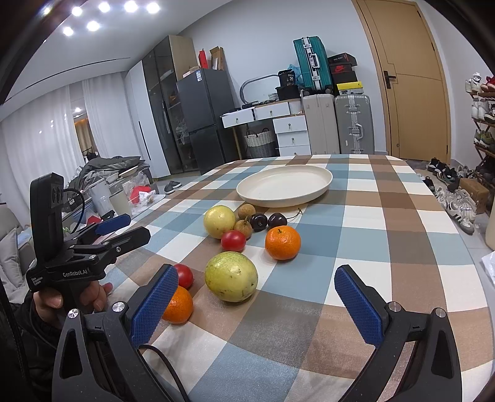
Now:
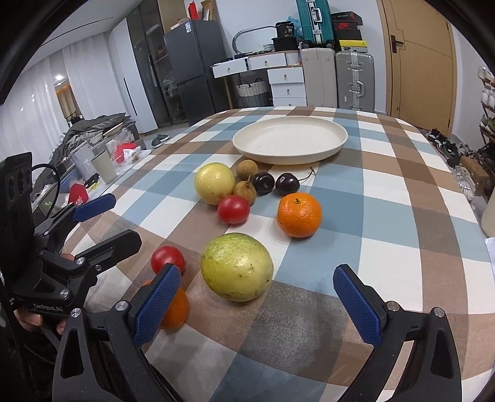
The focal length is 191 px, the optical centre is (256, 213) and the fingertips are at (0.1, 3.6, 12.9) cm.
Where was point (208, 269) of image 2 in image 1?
[209, 273]
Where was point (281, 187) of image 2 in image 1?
[272, 224]
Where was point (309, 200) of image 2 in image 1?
[289, 230]
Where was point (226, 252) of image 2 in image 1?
[222, 261]
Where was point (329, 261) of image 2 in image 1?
[306, 276]
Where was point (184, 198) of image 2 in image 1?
[195, 234]
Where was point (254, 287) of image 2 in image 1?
[241, 286]
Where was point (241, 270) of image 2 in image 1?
[231, 273]
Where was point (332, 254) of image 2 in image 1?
[310, 271]
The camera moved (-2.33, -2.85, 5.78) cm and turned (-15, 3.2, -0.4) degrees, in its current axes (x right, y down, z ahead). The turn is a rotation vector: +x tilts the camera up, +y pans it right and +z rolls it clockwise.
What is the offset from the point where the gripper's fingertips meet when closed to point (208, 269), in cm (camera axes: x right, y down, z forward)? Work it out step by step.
Match in image 1: (209, 273)
Lens distortion: small
Without the rotation = (209, 273) rotated by (15, -3.2, 0.4) degrees = (200, 221)
Shift in y = 221 - 269 = -48 px
Pixels from centre = 221 - 213 = 8 px
Depth = (focal length * move down - pixels from centre * move ahead) / shift = (191 * (-2.85) - 8 * 5.78) / (-48) = (-544.35 - 46.24) / (-48) = -590.59 / (-48) = 12.3 cm
Right of the camera: about -3.3 cm
Down from the camera: about 3.8 cm
From the fingertips = (right, down, depth) - fingertips = (-3.3, 3.8, 12.3) - (0.1, 3.6, 12.9) = (-3.4, 0.2, -0.6) cm
Between the fingers? maybe
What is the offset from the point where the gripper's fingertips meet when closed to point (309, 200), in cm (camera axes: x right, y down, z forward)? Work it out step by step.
Match in image 1: (289, 230)
Lens distortion: small
Without the rotation = (289, 230) rotated by (15, -3.2, 0.4) degrees = (278, 180)
Shift in x = 278 - 309 = -31 px
Pixels from centre = 278 - 256 = 22 px
Depth = (focal length * move right - pixels from centre * move ahead) / shift = (191 * (-2.33) - 22 * 5.78) / (-31) = (-445.03 - 127.16) / (-31) = -572.19 / (-31) = 18.5 cm
Right of the camera: about 5.3 cm
Down from the camera: about -1.3 cm
From the fingertips = (right, down, depth) - fingertips = (5.3, -1.3, 18.5) - (0.1, 3.6, 12.9) = (5.2, -4.9, 5.6) cm
Between the fingers? no
